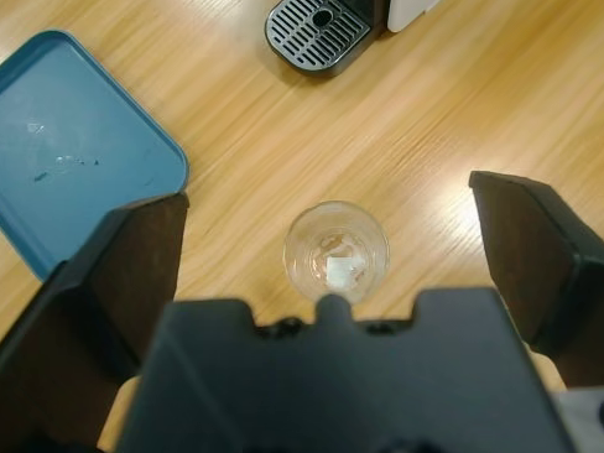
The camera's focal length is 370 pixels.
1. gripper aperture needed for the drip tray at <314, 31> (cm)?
I'd put it at 8.6 cm.
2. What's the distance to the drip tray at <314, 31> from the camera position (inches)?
13.4 in, roughly.
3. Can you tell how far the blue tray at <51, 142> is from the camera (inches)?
Approximately 14.2 in.
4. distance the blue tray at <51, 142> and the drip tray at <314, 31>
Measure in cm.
They're about 28.0 cm apart.
